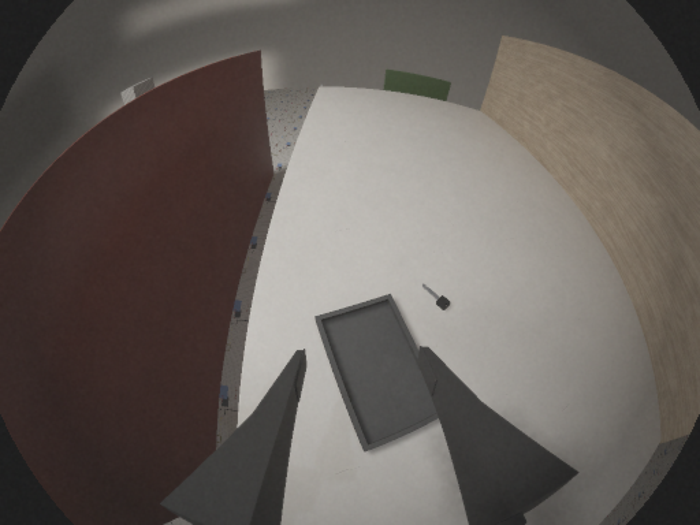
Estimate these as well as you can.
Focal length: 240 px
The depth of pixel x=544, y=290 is 0.36 metres.
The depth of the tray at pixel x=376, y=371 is 0.27 metres.
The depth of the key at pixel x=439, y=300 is 0.34 metres.
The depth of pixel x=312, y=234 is 0.40 metres.
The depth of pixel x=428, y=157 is 0.61 metres.
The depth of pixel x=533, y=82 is 0.66 metres.
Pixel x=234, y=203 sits 0.95 metres from the camera.
